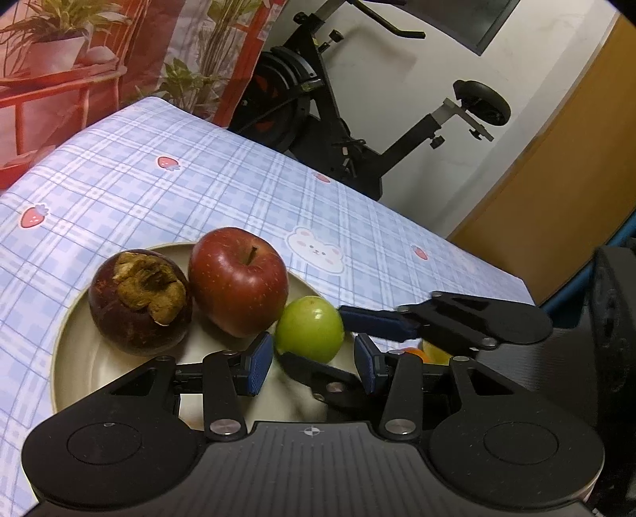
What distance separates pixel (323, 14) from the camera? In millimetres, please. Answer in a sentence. Pixel (323, 14) appears at a camera distance of 792 mm.
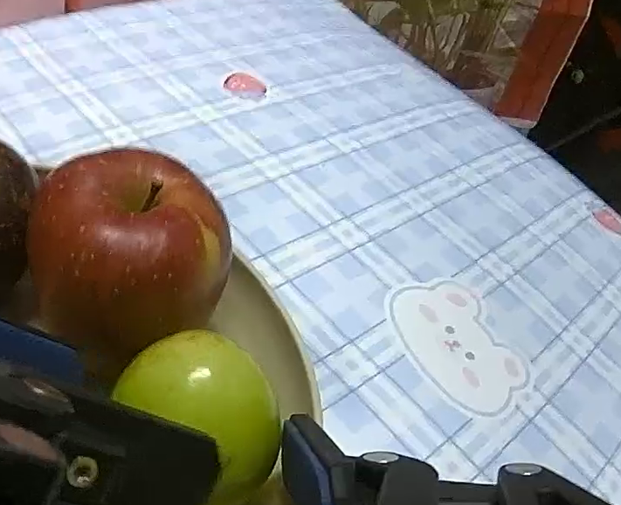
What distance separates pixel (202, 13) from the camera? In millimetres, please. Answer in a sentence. Pixel (202, 13) appears at a camera distance of 424 mm.
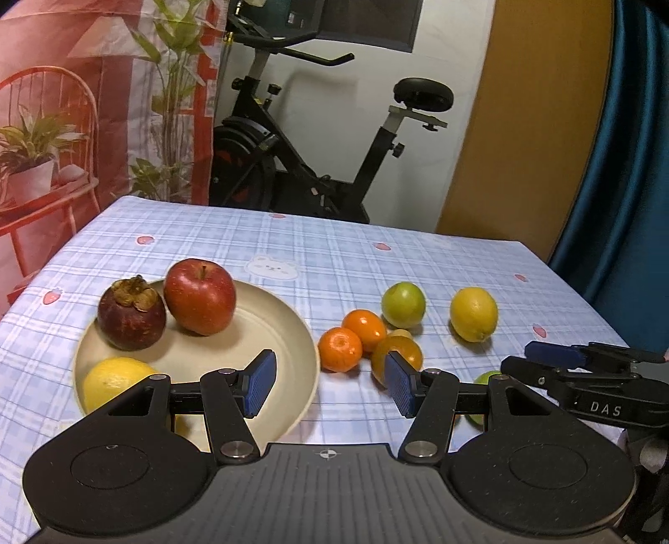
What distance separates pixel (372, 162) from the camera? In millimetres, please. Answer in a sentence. Pixel (372, 162) appears at a camera distance of 1029 mm.
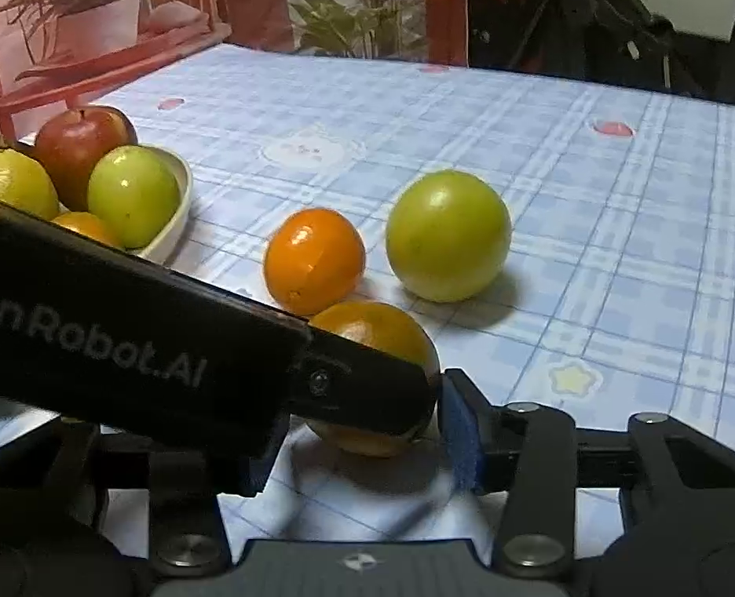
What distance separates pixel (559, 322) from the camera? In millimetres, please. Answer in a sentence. Pixel (559, 322) appears at a camera distance of 206 mm.
